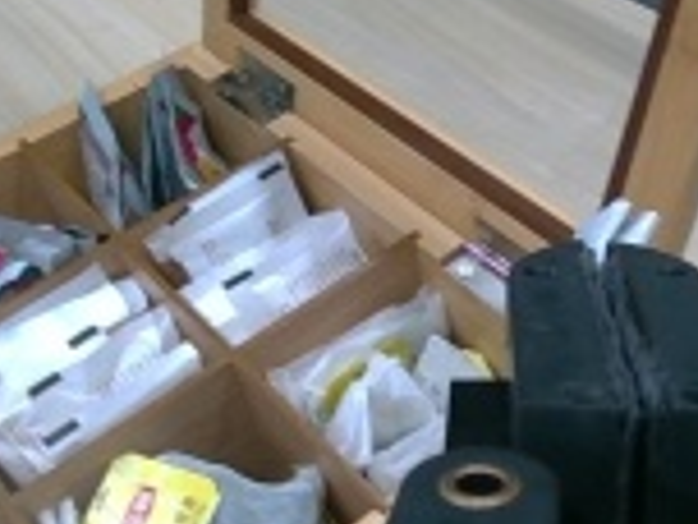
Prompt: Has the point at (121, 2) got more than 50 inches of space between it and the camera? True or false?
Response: false

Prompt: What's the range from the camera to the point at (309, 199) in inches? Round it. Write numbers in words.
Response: fifteen inches

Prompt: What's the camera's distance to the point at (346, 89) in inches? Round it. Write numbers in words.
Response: fourteen inches

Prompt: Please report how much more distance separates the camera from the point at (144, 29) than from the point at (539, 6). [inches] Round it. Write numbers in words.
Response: eleven inches

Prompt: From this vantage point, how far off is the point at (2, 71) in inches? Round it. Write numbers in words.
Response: twenty-two inches

